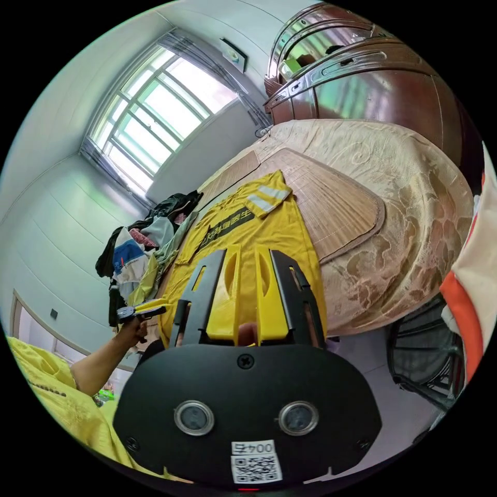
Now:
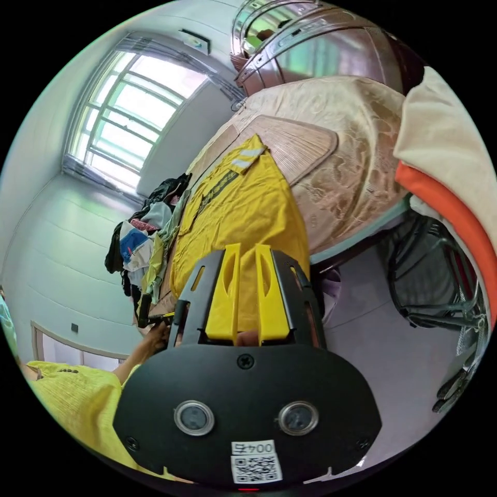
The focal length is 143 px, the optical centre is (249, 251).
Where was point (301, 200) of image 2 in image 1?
[330, 286]
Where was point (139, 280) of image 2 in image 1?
[127, 294]
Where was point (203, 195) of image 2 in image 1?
[210, 226]
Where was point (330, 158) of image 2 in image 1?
[374, 238]
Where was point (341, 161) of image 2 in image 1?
[387, 246]
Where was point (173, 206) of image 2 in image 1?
[177, 226]
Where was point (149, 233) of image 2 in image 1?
[146, 248]
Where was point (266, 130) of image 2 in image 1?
[292, 168]
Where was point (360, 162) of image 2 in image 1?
[405, 250]
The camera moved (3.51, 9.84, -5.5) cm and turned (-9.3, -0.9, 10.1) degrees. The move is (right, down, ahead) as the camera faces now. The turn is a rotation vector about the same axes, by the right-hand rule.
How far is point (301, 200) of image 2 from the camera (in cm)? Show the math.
Match in image 1: (330, 286)
Lens distortion: too large to triangulate
Estimated depth ≈ 26.2 cm
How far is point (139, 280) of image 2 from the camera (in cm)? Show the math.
Match in image 1: (127, 294)
Lens distortion: too large to triangulate
Estimated depth ≈ 93.1 cm
